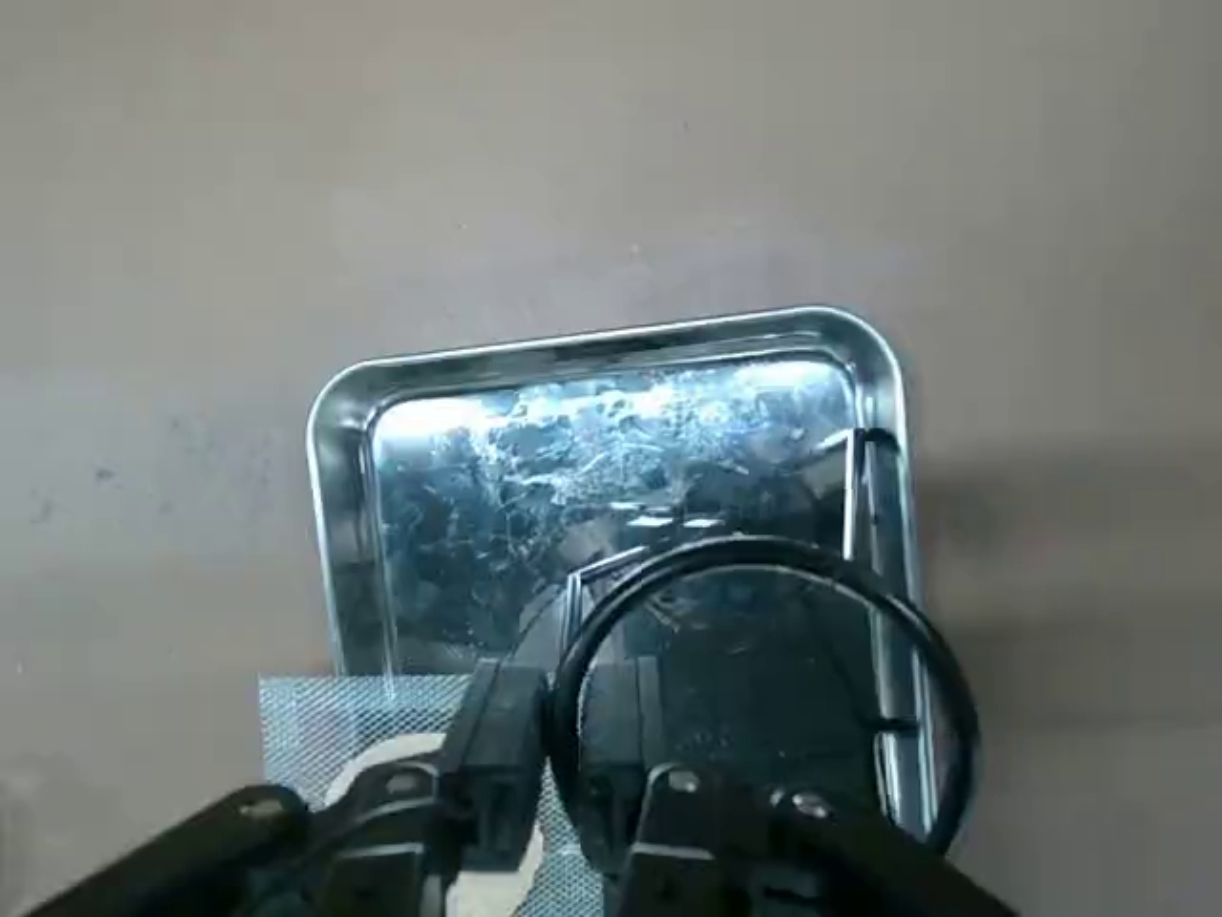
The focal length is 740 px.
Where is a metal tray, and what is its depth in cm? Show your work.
Position in the image: (489, 482)
Opposite edges: (317, 528), (908, 455)
Span in the image = sqrt((908 - 317)^2 + (528 - 455)^2) = 595 px
Real span: about 20.6 cm
Distance = focal length * real span / span in the image = 740 * 20.6 / 595 = 25.6 cm
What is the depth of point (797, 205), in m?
0.25
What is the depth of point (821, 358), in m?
0.25
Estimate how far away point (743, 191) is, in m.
0.25
